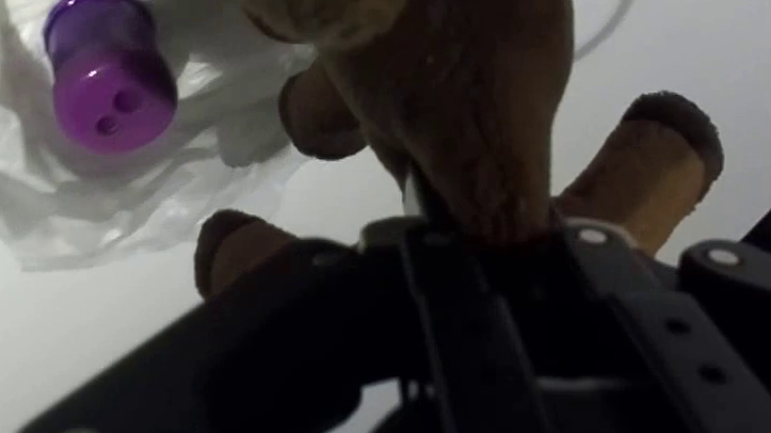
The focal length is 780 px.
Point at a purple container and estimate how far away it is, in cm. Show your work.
Position in the image: (114, 80)
Edges: (55, 79), (163, 61)
Apparent size = √((163 - 55)² + (79 - 61)²) = 109 px
Physical size ≈ 3.9 cm
Depth = focal length × physical size / apparent size = 780 × 3.9 / 109 = 27.9 cm
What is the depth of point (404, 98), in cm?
13.7
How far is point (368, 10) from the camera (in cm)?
12.1
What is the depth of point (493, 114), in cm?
13.5
